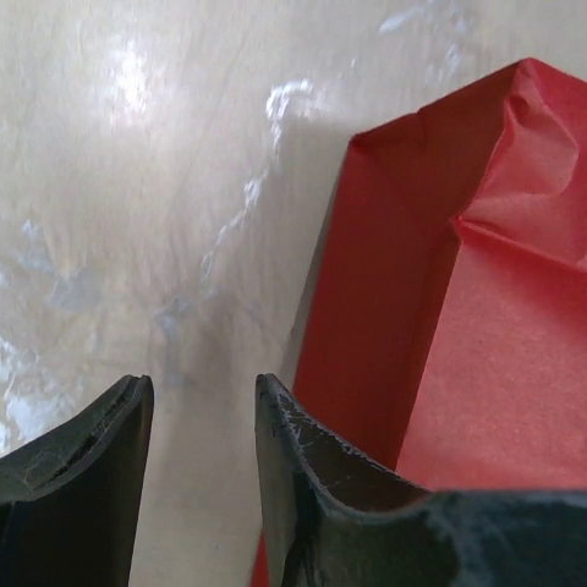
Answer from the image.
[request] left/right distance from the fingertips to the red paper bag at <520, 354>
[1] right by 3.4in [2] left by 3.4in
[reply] [1]
